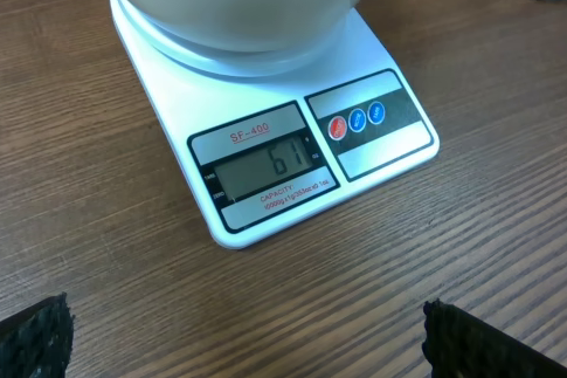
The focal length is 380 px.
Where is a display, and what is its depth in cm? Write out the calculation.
Pixel: (277, 160)
Opposite edges: (256, 149), (270, 183)
Apparent size = sqrt((270 - 256)^2 + (183 - 149)^2) = 37 px
Physical size ≈ 1.9 cm
Distance from the camera = focal length * physical size / apparent size = 380 * 1.9 / 37 = 19.5 cm
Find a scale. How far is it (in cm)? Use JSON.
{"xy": [296, 123], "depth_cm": 21.4}
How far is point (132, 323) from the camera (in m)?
0.181
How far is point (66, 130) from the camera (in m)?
0.213
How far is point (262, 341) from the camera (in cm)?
18.8
